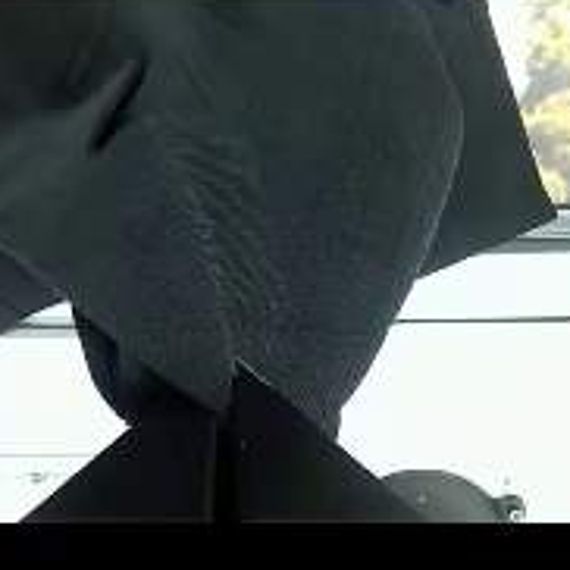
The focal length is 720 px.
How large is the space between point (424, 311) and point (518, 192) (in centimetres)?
8.3

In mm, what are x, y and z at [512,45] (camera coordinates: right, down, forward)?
(119, -127, 396)

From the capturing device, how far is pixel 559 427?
44.4 centimetres

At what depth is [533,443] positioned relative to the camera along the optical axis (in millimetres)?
447

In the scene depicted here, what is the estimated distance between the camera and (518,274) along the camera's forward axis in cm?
42.3

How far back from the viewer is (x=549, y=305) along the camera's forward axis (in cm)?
42.7

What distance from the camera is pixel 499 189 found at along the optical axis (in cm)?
40.7

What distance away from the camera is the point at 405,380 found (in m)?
0.439

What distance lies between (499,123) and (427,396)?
16.2cm

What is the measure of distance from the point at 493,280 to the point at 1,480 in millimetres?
332

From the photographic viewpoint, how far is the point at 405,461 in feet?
1.476

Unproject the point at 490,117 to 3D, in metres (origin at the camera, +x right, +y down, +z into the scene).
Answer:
(0.109, -0.089, 0.397)

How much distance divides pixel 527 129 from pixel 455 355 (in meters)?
0.133

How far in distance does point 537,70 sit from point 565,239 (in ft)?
0.307

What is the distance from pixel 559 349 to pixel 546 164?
10.7 centimetres

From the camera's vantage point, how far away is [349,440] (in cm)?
44.7

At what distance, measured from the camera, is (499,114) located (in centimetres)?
39.7

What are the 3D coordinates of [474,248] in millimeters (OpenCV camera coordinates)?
(106, -20, 417)
